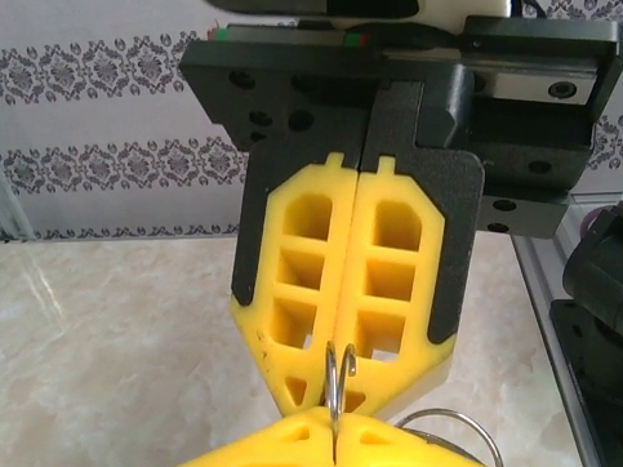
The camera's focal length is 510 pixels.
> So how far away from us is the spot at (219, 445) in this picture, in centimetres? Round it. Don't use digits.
Forty centimetres.
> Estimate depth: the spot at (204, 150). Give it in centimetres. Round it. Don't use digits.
Sixty-nine centimetres.
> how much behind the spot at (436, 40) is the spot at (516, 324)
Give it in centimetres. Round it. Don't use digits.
Thirty-five centimetres.
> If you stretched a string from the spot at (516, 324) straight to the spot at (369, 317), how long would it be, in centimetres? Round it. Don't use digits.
Forty-one centimetres.
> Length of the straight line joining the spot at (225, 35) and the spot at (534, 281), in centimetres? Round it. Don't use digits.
Forty-seven centimetres.
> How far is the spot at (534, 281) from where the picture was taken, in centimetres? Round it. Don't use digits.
Fifty-one centimetres.
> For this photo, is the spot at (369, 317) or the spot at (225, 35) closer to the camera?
The spot at (369, 317).
